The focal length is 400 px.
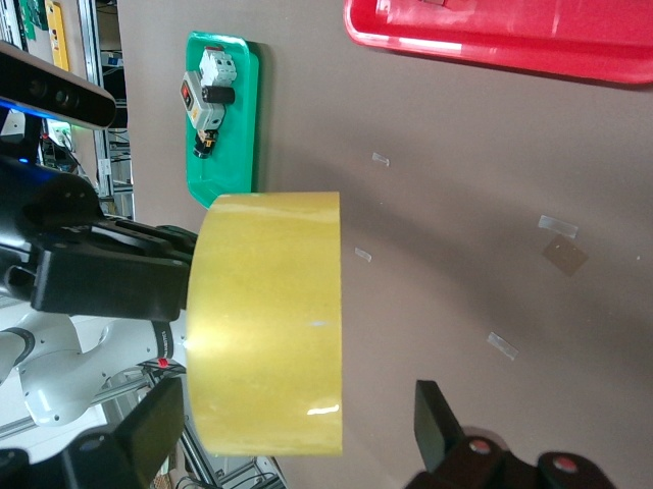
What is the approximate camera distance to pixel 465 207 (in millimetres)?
395

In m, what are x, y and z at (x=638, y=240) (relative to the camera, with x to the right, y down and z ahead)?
(0.228, -0.004, 0.289)

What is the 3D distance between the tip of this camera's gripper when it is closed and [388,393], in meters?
0.41

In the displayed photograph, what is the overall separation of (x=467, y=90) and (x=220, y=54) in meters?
0.48

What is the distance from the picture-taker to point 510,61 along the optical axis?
1.031 feet

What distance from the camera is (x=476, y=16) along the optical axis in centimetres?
34.7

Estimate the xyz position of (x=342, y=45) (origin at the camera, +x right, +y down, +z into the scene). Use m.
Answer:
(0.017, -0.250, 0.488)

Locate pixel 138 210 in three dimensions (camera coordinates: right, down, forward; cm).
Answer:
(-69.1, -13.0, 142.3)

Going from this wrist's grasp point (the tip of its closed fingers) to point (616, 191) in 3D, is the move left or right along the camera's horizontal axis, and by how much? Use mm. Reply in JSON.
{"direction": "right", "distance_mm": 227}

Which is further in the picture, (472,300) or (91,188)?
(472,300)

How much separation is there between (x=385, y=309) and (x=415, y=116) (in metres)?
0.24

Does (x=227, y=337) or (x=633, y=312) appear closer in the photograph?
(x=227, y=337)

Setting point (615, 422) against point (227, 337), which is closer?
point (227, 337)

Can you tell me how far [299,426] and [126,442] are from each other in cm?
5.6

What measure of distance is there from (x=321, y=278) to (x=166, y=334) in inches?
34.44

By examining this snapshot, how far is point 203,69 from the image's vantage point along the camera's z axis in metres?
0.71

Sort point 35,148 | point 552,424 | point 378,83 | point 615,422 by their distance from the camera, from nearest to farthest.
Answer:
1. point 35,148
2. point 615,422
3. point 552,424
4. point 378,83

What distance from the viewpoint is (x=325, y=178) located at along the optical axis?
559mm

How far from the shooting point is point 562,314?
340 mm

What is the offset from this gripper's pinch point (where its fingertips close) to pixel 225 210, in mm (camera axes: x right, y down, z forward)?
(-32, -75, 2)

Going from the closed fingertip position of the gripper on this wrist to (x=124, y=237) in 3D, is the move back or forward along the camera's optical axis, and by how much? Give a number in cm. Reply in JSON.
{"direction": "forward", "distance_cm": 2.6}

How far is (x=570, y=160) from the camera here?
0.31 meters

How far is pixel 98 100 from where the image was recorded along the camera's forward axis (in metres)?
0.23

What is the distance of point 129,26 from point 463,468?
141.4cm

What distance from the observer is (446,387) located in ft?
1.49

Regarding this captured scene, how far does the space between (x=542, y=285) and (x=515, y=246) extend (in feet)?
0.14

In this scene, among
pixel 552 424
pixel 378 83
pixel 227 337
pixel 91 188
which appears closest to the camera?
pixel 227 337
